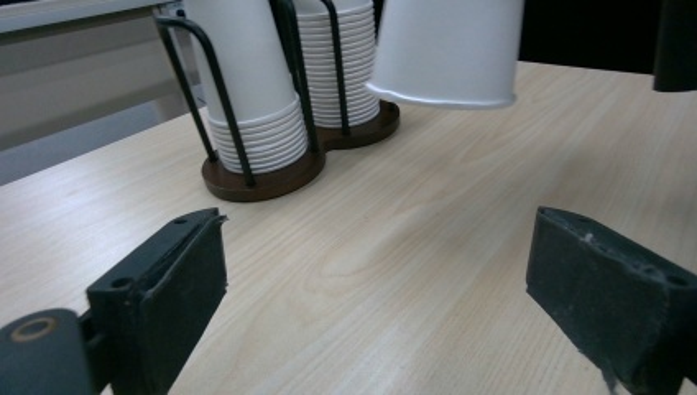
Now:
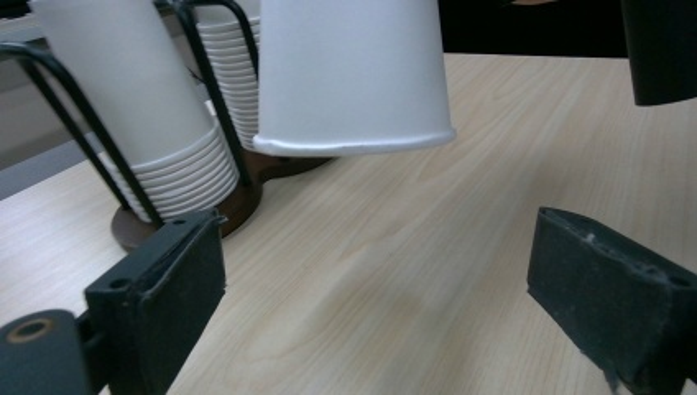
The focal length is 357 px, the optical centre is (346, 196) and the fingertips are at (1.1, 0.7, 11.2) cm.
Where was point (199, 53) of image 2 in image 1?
[294, 37]
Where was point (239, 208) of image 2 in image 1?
[307, 169]
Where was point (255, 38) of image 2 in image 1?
[340, 27]
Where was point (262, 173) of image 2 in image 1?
[326, 144]
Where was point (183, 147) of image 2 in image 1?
[272, 111]
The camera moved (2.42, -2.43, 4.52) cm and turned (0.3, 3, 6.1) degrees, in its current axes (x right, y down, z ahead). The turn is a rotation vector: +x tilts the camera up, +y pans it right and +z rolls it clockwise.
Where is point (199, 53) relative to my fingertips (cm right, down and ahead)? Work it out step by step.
Same point in image 1: (294, 37)
Lens distortion: small
Without the rotation = (294, 37) rotated by (-0.3, -3, -6.1) degrees = (258, 45)
Shift in x = 258 - 199 = 59 px
Pixels from centre = 258 - 346 = -88 px
Depth = (focal length × move right - pixels from centre × move ahead) / shift = (357 × 2.42 - (-88) × 4.52) / 59 = (863.94 - (-397.76)) / 59 = 1261.7 / 59 = 21.4 cm
Right of the camera ≈ -8.9 cm
Down from the camera ≈ -8.7 cm
From the fingertips = (right, down, depth) - fingertips = (-8.9, -8.7, 21.4) - (1.1, 0.7, 11.2) = (-10.0, -9.4, 10.2) cm
Between the fingers? no
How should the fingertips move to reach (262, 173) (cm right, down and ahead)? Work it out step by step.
Same point in image 1: (326, 144)
Lens distortion: small
Without the rotation = (326, 144) rotated by (-0.3, -3, -6.1) degrees = (302, 149)
Shift in x = 302 - 262 = 40 px
Pixels from centre = 302 - 346 = -44 px
Depth = (focal length × move right - pixels from centre × move ahead) / shift = (357 × 2.42 - (-44) × 4.52) / 40 = (863.94 - (-198.88)) / 40 = 1062.82 / 40 = 26.6 cm
Right of the camera = (x - centre x) × depth / focal length = (262 - 346) × 26.6 / 357 = -6.3 cm
Down from the camera = (y - centre y) × depth / focal length = (173 - 196) × 26.6 / 357 = -1.7 cm
From the fingertips = (right, down, depth) - fingertips = (-6.3, -1.7, 26.6) - (1.1, 0.7, 11.2) = (-7.4, -2.4, 15.4) cm
Between the fingers? no
